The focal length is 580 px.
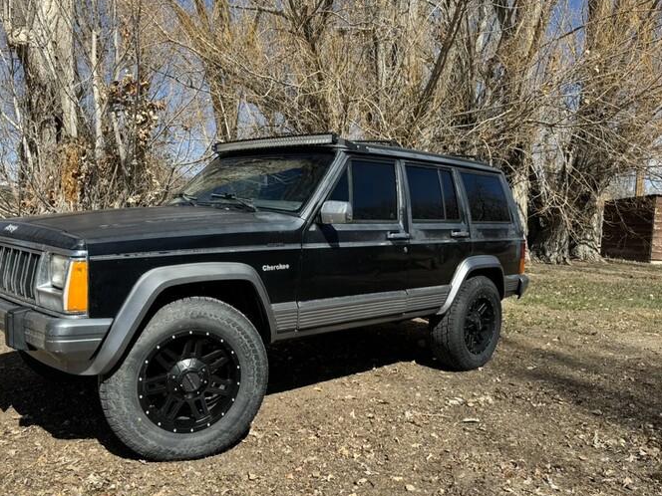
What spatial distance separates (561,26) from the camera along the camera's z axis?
1023 cm

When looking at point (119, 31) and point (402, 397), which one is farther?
point (119, 31)

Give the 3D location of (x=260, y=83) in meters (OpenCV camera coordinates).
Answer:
(-1.10, -2.58, 9.13)

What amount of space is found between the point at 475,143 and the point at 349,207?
7026mm

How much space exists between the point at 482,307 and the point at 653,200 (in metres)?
16.8

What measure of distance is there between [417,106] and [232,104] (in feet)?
9.91

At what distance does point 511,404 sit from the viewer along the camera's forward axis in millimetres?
4613

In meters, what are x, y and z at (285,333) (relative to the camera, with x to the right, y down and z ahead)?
(-0.30, 0.56, 3.86)

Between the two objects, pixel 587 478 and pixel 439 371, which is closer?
pixel 587 478

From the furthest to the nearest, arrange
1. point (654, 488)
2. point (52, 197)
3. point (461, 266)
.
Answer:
point (52, 197), point (461, 266), point (654, 488)

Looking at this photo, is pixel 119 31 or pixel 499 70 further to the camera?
pixel 499 70

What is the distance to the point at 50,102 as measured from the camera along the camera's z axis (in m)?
6.90

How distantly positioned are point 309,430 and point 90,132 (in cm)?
501

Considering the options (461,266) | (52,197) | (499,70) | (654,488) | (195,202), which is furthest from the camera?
(499,70)

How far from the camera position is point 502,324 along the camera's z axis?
754cm

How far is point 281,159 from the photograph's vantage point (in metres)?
4.45

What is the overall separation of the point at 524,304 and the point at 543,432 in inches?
211

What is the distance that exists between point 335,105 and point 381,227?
17.0 ft

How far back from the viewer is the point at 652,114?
10.7m

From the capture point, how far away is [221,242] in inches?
136

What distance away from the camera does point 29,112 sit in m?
6.84

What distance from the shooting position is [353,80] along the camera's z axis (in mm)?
9346

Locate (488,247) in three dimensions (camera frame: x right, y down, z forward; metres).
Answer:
(1.48, 0.00, 5.54)
